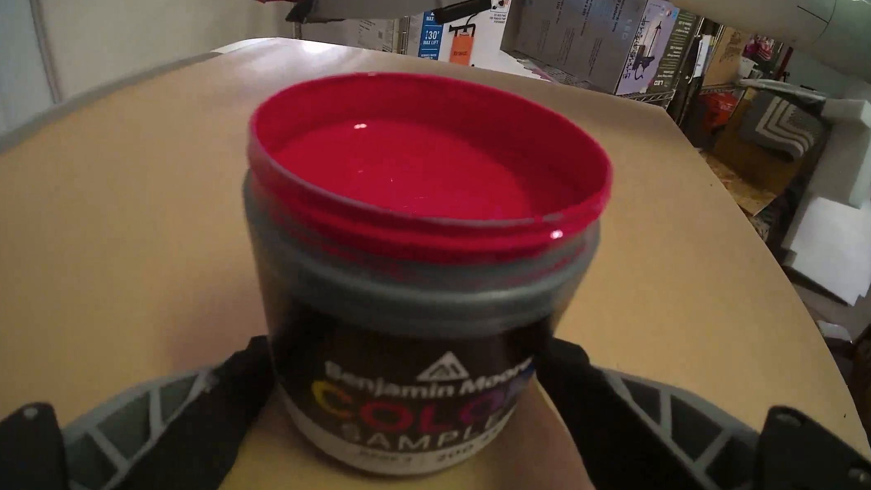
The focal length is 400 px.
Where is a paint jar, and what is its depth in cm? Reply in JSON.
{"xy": [399, 275], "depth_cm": 6.1}
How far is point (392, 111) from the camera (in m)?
0.113
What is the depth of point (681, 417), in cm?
7.2
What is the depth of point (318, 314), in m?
0.068
